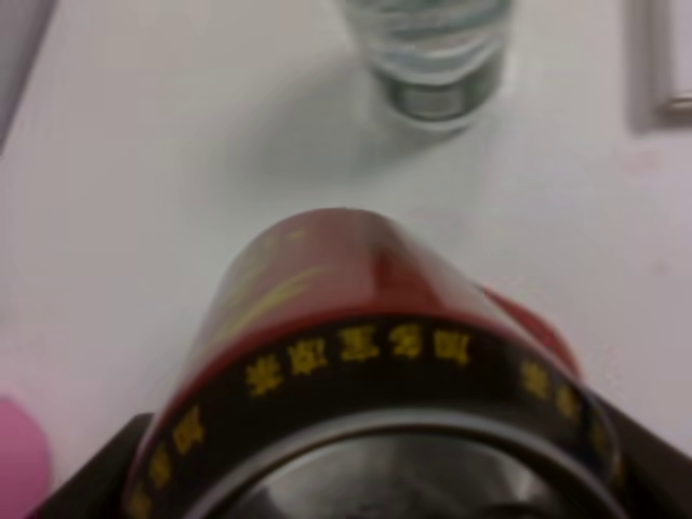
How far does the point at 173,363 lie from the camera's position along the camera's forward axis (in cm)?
33.1

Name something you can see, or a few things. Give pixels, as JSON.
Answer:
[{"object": "water bottle", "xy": [438, 54]}, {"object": "can", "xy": [346, 314]}]

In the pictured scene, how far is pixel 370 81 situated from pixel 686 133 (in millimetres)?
144

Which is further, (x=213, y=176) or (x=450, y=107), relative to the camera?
(x=213, y=176)

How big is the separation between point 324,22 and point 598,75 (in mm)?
133

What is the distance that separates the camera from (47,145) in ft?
1.174

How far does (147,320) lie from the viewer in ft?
1.101

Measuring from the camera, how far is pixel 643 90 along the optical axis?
29.6 cm

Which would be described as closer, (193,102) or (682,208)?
(682,208)

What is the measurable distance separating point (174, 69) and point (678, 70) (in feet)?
0.791

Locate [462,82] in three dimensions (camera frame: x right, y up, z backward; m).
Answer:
(0.046, 0.068, -0.259)

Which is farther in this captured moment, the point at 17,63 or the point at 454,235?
the point at 17,63

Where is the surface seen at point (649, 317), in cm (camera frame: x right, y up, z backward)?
(13.3, -2.7, -29.0)

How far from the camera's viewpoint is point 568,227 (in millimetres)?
299

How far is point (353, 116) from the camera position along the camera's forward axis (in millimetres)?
323

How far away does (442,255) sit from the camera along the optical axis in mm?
309

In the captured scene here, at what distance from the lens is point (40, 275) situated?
1.151ft
